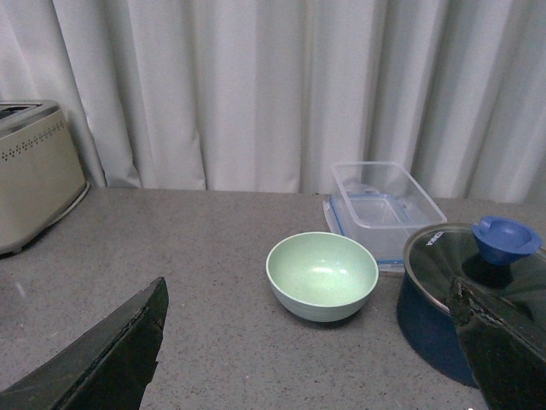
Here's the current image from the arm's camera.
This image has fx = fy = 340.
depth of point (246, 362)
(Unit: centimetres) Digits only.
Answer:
36.5
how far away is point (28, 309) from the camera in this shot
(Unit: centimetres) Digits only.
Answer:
43.9
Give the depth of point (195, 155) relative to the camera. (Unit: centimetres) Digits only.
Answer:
67.6
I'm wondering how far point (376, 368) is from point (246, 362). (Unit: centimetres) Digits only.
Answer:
13.9
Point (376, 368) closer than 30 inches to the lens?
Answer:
Yep
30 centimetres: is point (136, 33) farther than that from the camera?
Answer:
Yep
